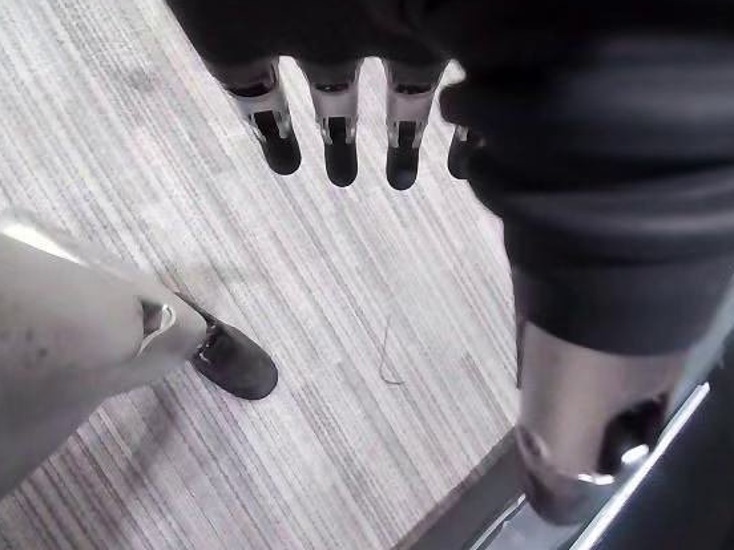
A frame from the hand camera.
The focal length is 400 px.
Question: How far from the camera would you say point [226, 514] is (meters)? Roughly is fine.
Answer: 0.51 m

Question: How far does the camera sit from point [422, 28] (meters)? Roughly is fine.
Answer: 0.07 m

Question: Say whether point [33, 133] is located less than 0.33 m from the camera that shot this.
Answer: no

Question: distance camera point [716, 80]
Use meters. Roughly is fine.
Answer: 0.05 m

